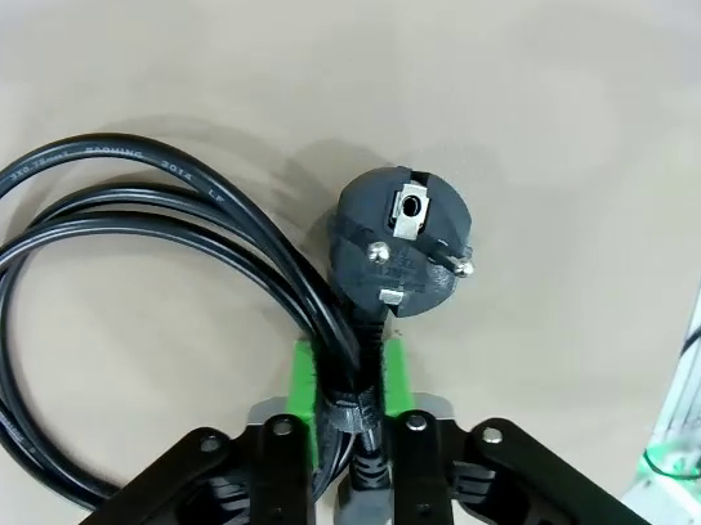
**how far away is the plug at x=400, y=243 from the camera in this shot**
Roughly 109 millimetres.

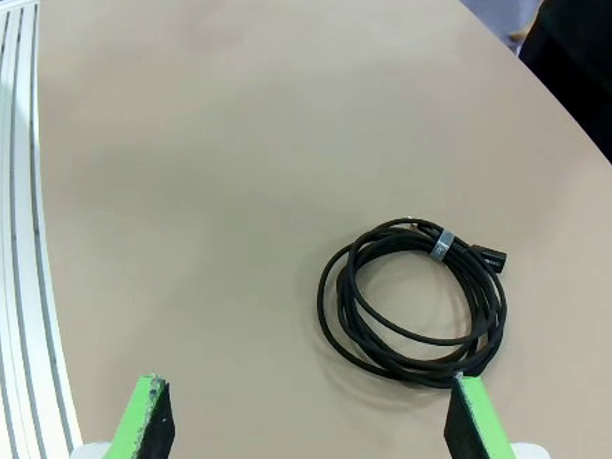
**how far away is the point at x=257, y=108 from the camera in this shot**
Roughly 479 millimetres.

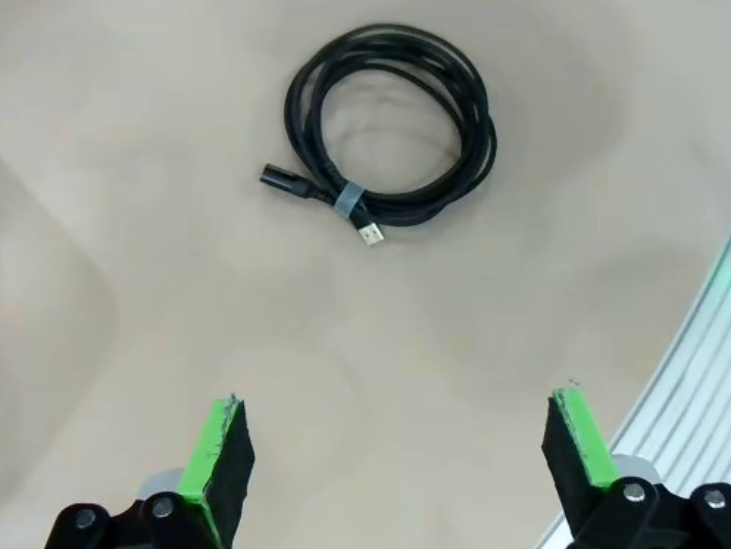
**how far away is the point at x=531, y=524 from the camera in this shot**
Roughly 324 millimetres.

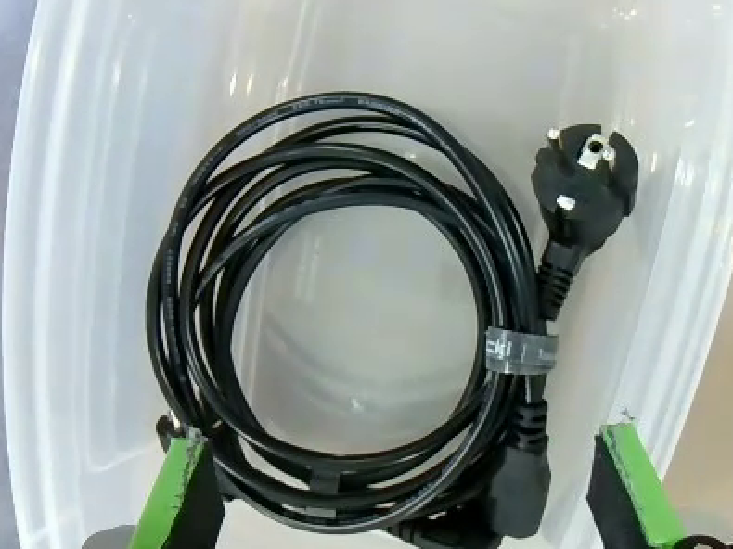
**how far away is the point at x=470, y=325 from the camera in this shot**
Roughly 279 millimetres.

